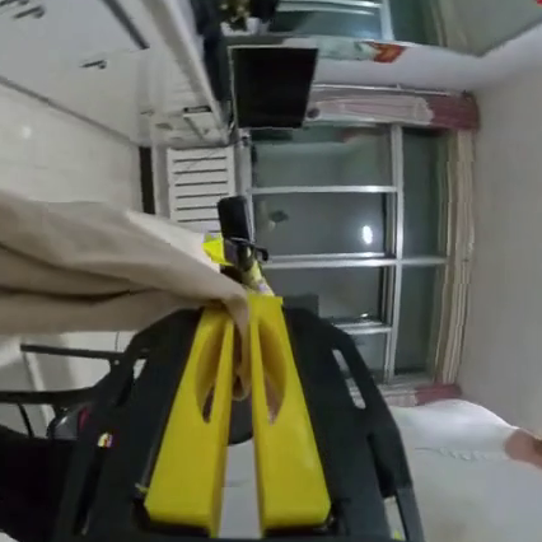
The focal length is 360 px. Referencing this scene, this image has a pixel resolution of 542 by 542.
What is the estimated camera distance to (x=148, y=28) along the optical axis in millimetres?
911

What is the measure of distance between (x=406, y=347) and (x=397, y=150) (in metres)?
1.91

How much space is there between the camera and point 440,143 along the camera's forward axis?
9.921 ft

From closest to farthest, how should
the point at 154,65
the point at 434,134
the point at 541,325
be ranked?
the point at 154,65 → the point at 541,325 → the point at 434,134

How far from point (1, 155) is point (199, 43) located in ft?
2.90

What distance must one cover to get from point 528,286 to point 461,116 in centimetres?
149.6

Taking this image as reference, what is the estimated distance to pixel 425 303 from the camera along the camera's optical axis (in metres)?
3.34

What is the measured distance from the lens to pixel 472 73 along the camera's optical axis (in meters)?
2.21

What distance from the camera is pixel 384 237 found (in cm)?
324.3

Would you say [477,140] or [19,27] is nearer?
[19,27]

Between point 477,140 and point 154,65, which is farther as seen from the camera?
point 477,140

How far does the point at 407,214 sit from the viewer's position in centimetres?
317.2

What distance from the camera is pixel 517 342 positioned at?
2429mm

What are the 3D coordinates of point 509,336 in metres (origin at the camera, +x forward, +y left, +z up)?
(2.520, -1.949, -0.499)

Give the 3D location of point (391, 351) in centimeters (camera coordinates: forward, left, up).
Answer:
(334.2, -118.5, -77.7)

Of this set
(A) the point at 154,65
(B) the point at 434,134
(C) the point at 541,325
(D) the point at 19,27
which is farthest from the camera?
(B) the point at 434,134

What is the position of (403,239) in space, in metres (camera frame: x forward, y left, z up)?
(3.209, -1.237, 0.299)

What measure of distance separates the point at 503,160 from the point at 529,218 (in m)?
0.53

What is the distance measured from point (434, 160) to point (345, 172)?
87.3 centimetres

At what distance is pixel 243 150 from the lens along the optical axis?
2.86m

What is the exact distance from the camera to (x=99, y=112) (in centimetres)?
169.3

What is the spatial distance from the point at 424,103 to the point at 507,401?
2.56 m

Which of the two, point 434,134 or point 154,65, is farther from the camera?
point 434,134
